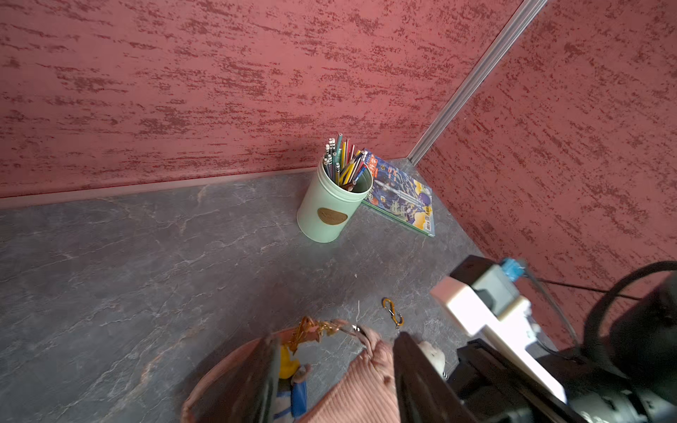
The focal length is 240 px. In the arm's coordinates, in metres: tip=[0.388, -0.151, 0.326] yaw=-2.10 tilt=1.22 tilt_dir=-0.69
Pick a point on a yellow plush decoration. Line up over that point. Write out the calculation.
Yellow plush decoration: pixel (290, 366)
Going straight down, the gripper lands at: (241, 405)
Error right in the picture ≈ 0.049 m
Error up in the picture ≈ 0.038 m
Picture right, in the arm's axes = (cos(yaw), sin(yaw)) = (cos(-2.10), sin(-2.10)) = (-0.505, -0.863)
Picture up, in the arm's axes = (-sin(yaw), cos(yaw)) = (0.863, -0.505)
Move = error right * picture right + error up * picture up = 0.049 * (-0.505, -0.863) + 0.038 * (0.863, -0.505) = (0.008, -0.061) m
Goal = tip + move = (0.388, -0.151) + (0.008, -0.061) = (0.396, -0.212) m
Distance to move = sqrt(0.008^2 + (-0.061)^2) = 0.062 m
Lined up to begin with (within 0.02 m)? 0.062 >= 0.02, so no
